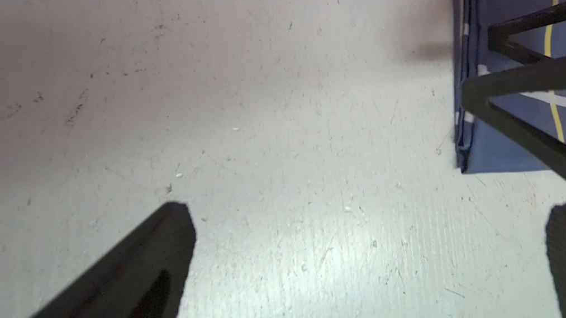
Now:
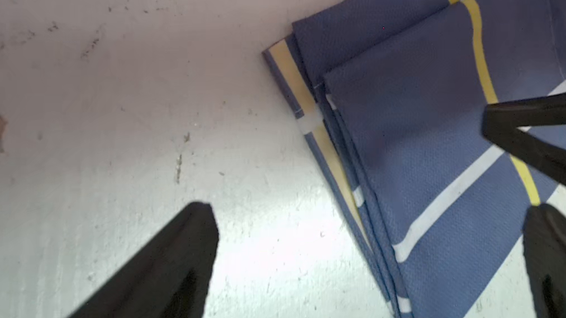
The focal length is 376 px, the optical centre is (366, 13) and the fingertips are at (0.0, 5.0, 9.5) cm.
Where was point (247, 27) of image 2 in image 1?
[221, 78]
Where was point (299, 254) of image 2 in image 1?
[283, 288]
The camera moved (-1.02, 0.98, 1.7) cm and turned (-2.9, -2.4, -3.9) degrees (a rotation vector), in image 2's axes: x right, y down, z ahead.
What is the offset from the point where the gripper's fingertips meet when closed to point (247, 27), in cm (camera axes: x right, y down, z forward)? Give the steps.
Same point in image 1: (221, 78)
Lens distortion: small, but non-square pixels can throw off triangulation
Depth by eye ≈ 16.7 cm
Right of the camera = (x - centre x) × depth / focal length = (247 - 366) × 16.7 / 376 = -5.3 cm
Down from the camera = (y - centre y) × depth / focal length = (27 - 13) × 16.7 / 376 = 0.6 cm
From the fingertips = (right, down, depth) - fingertips = (-5.3, 0.6, 16.7) - (0.0, 5.0, 9.5) = (-5.3, -4.4, 7.2) cm
Would closing now pinch that exact spot? no
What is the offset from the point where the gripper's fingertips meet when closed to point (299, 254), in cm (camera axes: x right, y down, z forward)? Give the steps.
Same point in image 1: (283, 288)
Lens distortion: small
Without the rotation = (283, 288) rotated by (2.9, 2.4, 3.9) degrees = (285, 252)
Shift in x = 285 - 299 = -14 px
Pixels from centre = 285 - 366 = -81 px
Depth = (focal length × move right - pixels from centre × move ahead) / shift = (376 × (-1.02) - (-81) × 1.7) / (-14) = (-383.52 - (-137.7)) / (-14) = -245.82 / (-14) = 17.6 cm
Right of the camera ≈ -3.1 cm
Down from the camera ≈ 10.6 cm
From the fingertips = (right, down, depth) - fingertips = (-3.1, 10.6, 17.6) - (0.0, 5.0, 9.5) = (-3.1, 5.6, 8.1) cm
Would closing now pinch that exact spot? no
